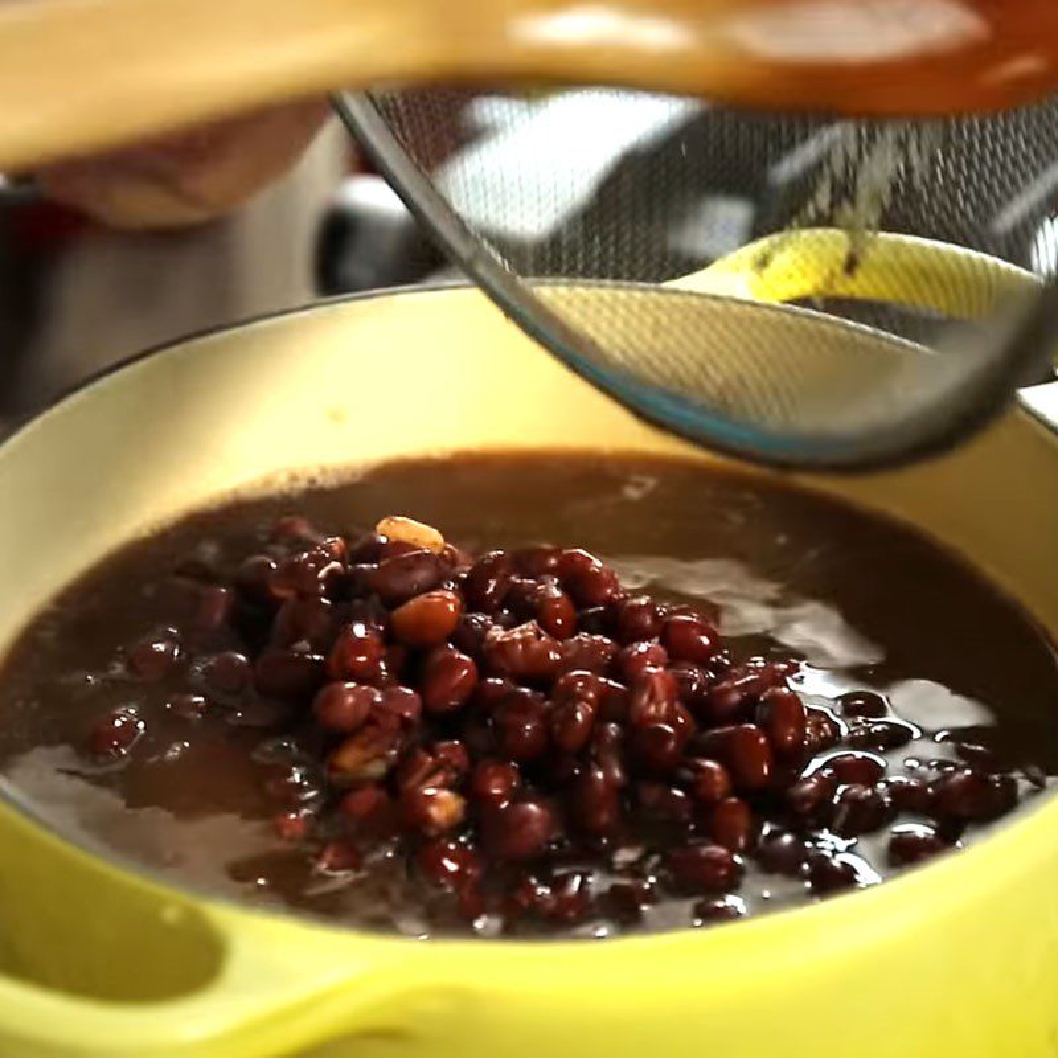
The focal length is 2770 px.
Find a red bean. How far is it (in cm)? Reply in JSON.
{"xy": [974, 796], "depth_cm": 43.0}
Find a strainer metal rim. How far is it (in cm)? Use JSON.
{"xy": [643, 393], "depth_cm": 46.2}
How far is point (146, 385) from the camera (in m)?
0.530
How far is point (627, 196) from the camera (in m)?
0.527
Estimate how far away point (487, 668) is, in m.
0.452
